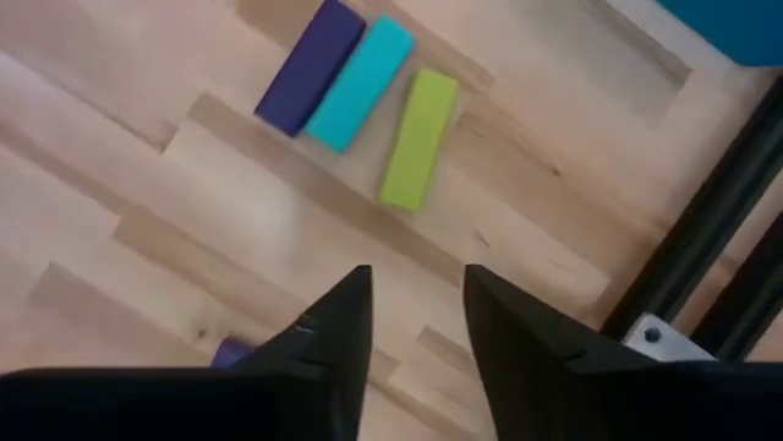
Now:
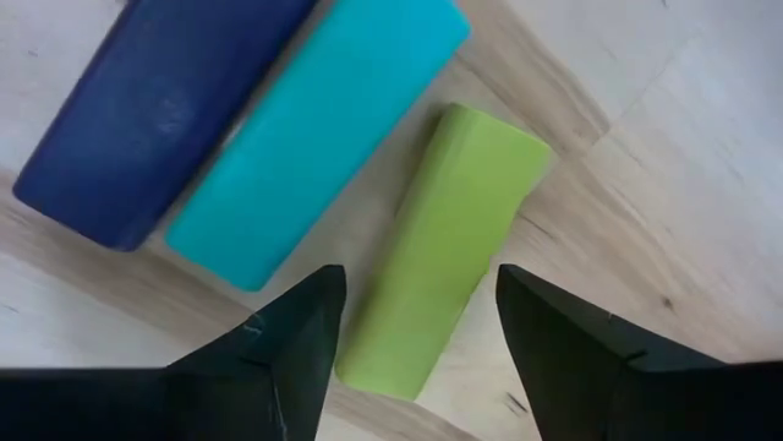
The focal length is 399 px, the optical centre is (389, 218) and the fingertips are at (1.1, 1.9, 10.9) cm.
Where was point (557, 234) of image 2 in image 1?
[483, 135]
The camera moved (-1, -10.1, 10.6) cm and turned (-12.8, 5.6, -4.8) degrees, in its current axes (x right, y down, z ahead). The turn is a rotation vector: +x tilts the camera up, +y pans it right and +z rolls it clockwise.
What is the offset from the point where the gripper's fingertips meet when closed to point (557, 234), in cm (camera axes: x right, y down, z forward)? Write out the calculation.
Same point in image 1: (483, 135)
Lens distortion: small
Corrected for the turn = (483, 135) rotated by (12.8, -5.6, 4.8) degrees = (459, 46)
Disparity in y = 46 − 234 = -188 px
Pixels from centre = 46 − 218 = -172 px
Depth = (focal length × move down − pixels from centre × move ahead) / disparity = (399 × (-10.1) − (-172) × 10.6) / (-188) = (-4029.9 − (-1823.2)) / (-188) = -2206.7 / (-188) = 11.7 cm
Right of the camera = (x − centre x) × depth / focal length = (557 − 389) × 11.7 / 399 = 4.9 cm
Down from the camera = (y − centre y) × depth / focal length = (234 − 218) × 11.7 / 399 = 0.5 cm
Offset = (right, down, depth) − fingertips = (4.9, 0.5, 11.7) − (1.1, 1.9, 10.9) = (3.8, -1.4, 0.8) cm
Between the fingers? maybe
